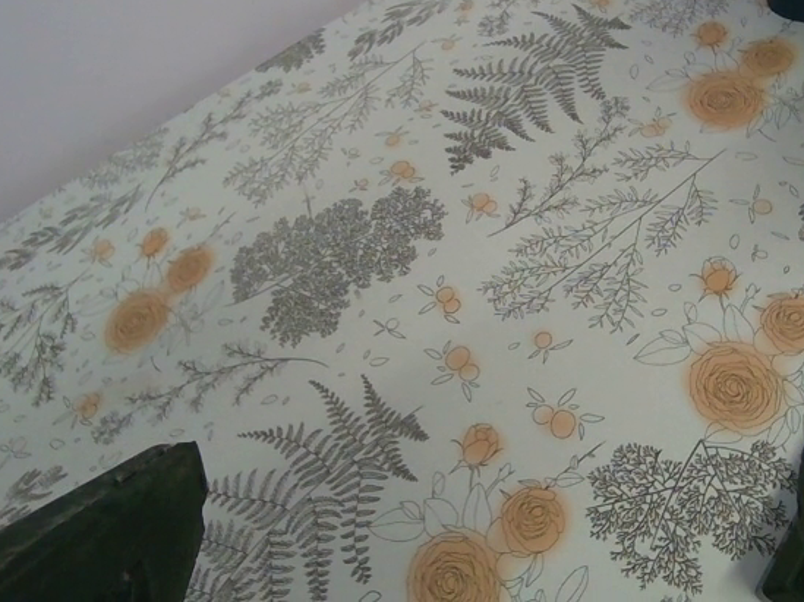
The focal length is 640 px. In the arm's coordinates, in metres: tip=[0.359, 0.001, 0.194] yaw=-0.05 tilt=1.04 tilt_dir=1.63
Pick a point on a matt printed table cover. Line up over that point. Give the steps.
Matt printed table cover: at (498, 271)
Where the gripper would land: (594, 596)
Error right in the image ≈ -0.035 m
Error up in the image ≈ 0.151 m
Image right, in the arm's axes = (cos(yaw), sin(yaw)) = (cos(-0.05), sin(-0.05)) = (0.999, -0.050)
Image up, in the arm's axes = (-sin(yaw), cos(yaw)) = (0.050, 0.999)
Move = error right × image right + error up × image up = -0.035 × (0.999, -0.050) + 0.151 × (0.050, 0.999) = (-0.027, 0.153) m
New position = tip + move = (0.359, 0.001) + (-0.027, 0.153) = (0.332, 0.154) m
Distance to move = √((-0.027)² + 0.153²) = 0.155 m
Lined up to begin with (within 0.02 m)? 0.155 ≥ 0.02, so no
